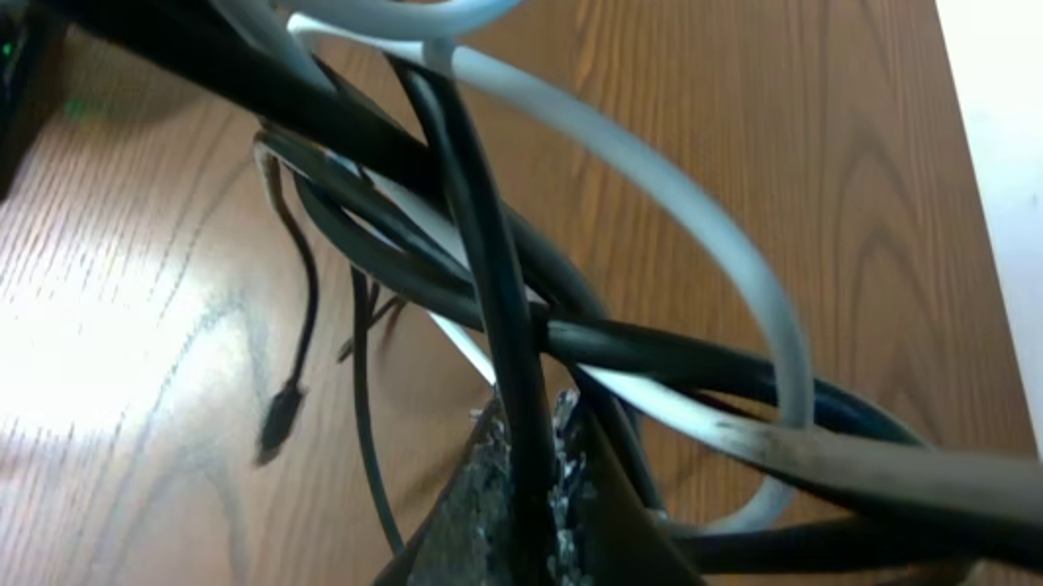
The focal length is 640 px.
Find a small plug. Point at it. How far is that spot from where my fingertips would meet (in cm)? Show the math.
Where the fingertips would meet: pixel (523, 464), depth ~ 9.5 cm
Small plug: pixel (285, 406), depth ~ 39.1 cm
Forward = object depth - fingertip depth = 39.1 - 9.5 = 29.6 cm
Right of the fingertips ~ -14.8 cm
Down from the fingertips ~ 7.4 cm
Distance = sqrt(forward**2 + right**2 + down**2) = sqrt(29.6**2 + (-14.8)**2 + 7.4**2) = 33.9 cm
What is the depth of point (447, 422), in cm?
40.3
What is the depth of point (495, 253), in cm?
9.2
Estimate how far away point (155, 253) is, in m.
0.411
